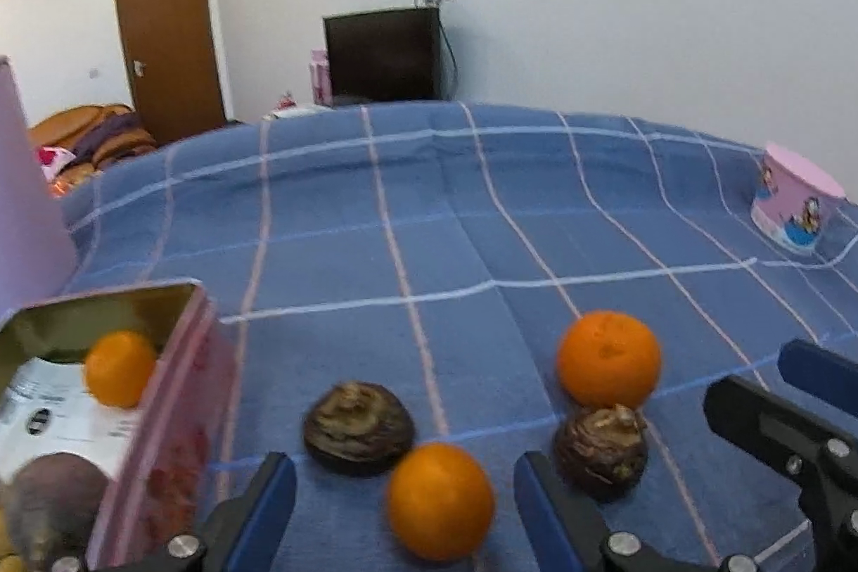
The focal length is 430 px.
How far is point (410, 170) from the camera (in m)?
0.318
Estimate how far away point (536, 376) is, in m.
0.184
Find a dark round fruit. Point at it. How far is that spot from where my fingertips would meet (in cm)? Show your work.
Where the fingertips would meet: pixel (403, 462), depth ≈ 13.1 cm
Dark round fruit: pixel (359, 429), depth ≈ 14.7 cm
Ahead = object depth - fingertip depth = 14.7 - 13.1 = 1.6 cm
Right of the fingertips ≈ -1.5 cm
Down from the fingertips ≈ -0.7 cm
Distance = √(ahead² + right² + down²) = √(1.6² + (-1.5)² + (-0.7)²) = 2.3 cm
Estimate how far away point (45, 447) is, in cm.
15.8
